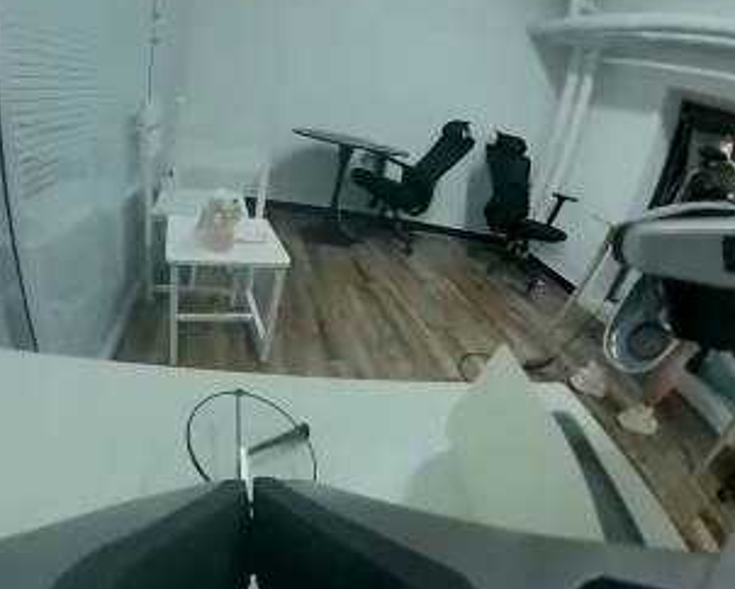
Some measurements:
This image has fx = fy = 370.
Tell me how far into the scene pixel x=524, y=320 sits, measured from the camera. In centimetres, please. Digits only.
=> 231.3
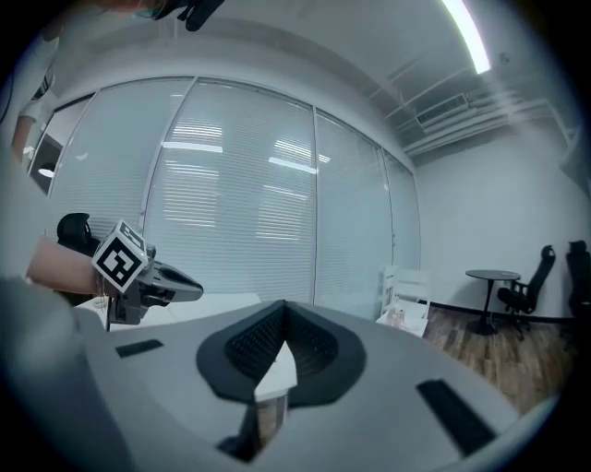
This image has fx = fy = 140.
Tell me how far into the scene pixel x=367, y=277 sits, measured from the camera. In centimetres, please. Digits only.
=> 116.7
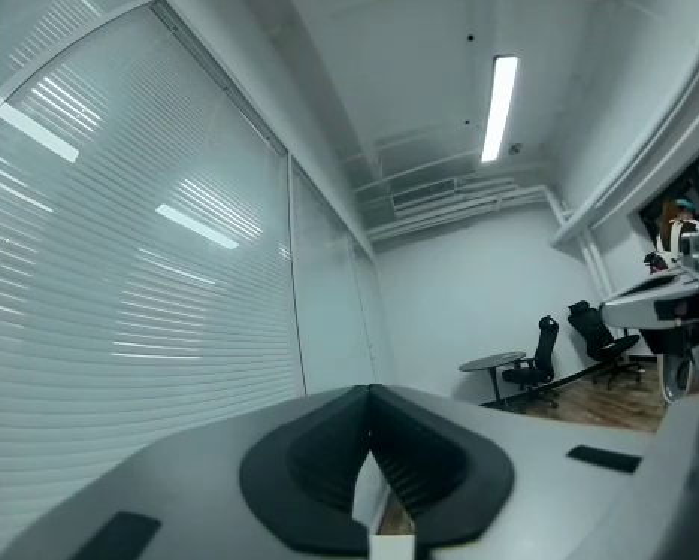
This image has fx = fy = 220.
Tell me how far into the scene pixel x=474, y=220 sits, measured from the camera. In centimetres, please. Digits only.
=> 293.5
